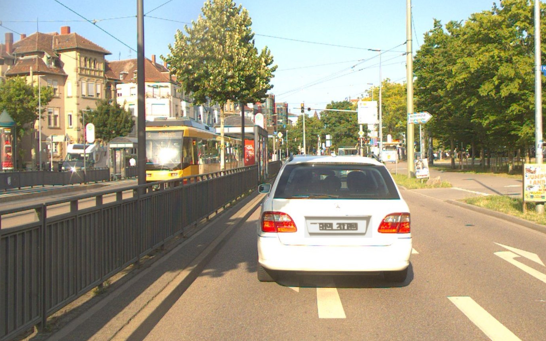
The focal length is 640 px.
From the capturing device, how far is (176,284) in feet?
23.2

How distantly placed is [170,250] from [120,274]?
6.07 ft

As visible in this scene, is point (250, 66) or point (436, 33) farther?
point (436, 33)

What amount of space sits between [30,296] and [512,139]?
3624 centimetres

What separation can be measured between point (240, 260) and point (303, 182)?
306 centimetres

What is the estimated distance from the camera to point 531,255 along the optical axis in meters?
9.56

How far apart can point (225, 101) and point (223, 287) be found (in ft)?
41.3

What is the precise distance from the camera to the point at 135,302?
20.3ft

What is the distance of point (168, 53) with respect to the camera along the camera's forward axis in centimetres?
1941

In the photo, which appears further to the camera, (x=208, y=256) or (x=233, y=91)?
(x=233, y=91)

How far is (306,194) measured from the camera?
661cm

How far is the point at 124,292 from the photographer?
6.68 m

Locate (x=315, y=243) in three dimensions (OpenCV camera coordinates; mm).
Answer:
(432, 710, 6525)

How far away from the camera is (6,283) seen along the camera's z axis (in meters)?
4.49

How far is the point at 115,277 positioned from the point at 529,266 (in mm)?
5401

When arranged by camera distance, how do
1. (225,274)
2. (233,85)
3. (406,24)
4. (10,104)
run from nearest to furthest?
(225,274)
(233,85)
(406,24)
(10,104)

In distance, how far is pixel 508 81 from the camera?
32.4m

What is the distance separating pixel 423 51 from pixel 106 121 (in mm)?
43980

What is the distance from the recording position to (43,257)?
4995 millimetres

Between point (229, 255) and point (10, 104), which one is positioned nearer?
point (229, 255)

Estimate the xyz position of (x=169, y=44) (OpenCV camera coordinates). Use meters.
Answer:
(-3.11, -3.62, 19.51)

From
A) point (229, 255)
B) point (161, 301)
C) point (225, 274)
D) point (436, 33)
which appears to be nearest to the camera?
point (161, 301)

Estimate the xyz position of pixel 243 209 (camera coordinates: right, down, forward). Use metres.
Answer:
(-0.74, 0.95, 16.69)
